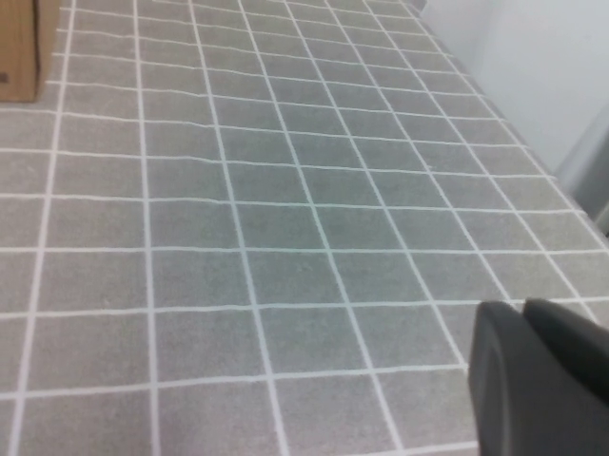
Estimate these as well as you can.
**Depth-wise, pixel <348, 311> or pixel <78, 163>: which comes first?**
Pixel <348, 311>.

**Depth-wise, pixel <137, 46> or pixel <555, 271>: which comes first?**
Pixel <555, 271>.

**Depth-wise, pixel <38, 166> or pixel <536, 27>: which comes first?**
Pixel <38, 166>.

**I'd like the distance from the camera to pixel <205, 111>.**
0.436 meters.

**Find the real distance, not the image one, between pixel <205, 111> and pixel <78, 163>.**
0.114 meters.

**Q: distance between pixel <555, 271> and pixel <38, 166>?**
0.327 meters.

